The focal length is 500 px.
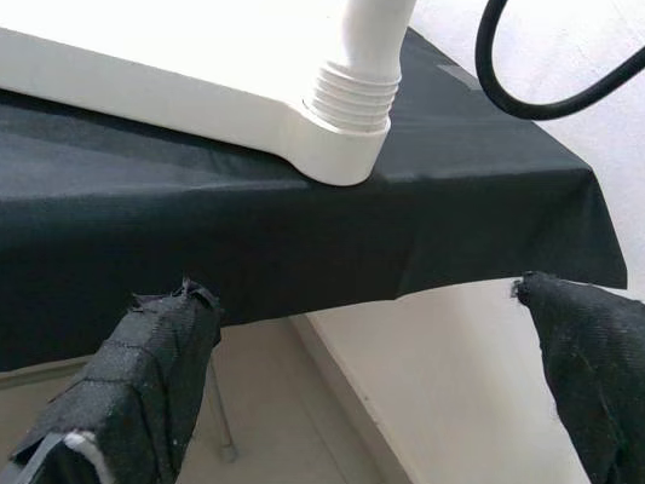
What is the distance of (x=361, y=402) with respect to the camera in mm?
935

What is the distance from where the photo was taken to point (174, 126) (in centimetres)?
31.1

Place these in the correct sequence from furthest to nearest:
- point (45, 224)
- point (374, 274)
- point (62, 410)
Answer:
point (374, 274) > point (45, 224) > point (62, 410)

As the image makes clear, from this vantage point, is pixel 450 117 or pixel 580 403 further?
pixel 450 117

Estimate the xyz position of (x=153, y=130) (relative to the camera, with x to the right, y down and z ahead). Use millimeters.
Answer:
(-107, -71, 315)

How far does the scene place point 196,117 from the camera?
30.8cm

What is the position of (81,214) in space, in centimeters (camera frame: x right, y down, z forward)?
(-12.3, -1.4, 25.4)

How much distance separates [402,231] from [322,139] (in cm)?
10.5

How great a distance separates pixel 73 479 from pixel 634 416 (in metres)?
0.075

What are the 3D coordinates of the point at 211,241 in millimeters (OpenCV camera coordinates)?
(-66, 0, 294)

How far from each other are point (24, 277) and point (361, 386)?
31.11 inches

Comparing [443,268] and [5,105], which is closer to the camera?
[5,105]

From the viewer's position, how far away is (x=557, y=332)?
0.088 meters

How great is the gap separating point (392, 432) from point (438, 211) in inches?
26.08

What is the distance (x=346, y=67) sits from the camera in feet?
0.897

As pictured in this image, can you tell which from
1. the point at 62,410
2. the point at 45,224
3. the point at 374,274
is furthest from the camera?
the point at 374,274

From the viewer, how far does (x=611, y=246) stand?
17.63 inches

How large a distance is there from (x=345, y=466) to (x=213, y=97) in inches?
30.59

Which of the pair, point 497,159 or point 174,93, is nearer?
point 174,93

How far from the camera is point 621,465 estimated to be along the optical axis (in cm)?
6.9

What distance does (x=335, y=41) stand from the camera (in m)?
0.276

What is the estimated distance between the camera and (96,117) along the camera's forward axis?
1.013 ft

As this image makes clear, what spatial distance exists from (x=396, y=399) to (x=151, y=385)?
0.877 m
